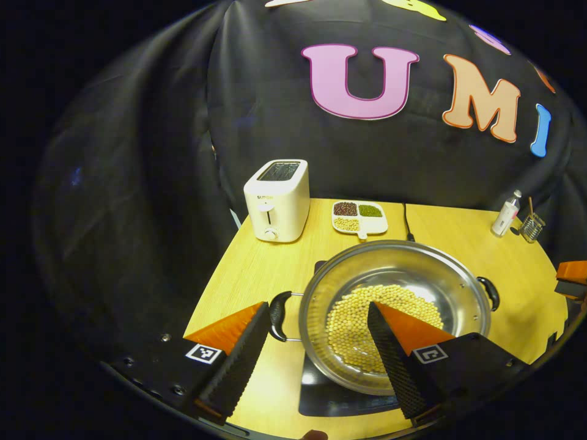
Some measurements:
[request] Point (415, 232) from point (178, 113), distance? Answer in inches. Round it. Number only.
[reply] 31
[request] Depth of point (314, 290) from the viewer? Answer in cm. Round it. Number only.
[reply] 23
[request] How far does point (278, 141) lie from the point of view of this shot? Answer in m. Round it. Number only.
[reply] 0.57
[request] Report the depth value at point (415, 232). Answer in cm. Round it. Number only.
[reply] 46
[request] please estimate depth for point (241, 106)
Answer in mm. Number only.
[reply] 508
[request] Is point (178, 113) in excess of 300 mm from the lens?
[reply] yes
